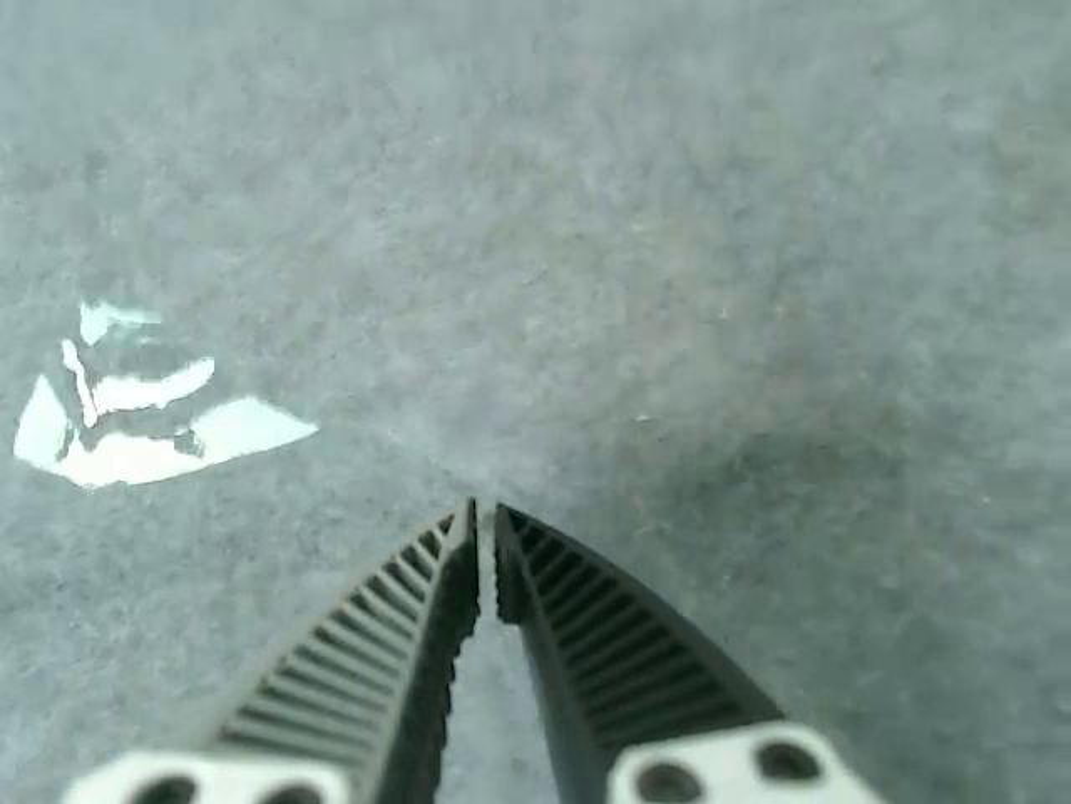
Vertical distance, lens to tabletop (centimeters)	19
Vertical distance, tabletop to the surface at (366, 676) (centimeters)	10
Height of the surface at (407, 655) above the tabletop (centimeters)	9
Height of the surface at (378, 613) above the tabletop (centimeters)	9
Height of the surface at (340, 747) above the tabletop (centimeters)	11
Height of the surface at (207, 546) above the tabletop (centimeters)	0
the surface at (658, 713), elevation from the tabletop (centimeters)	10
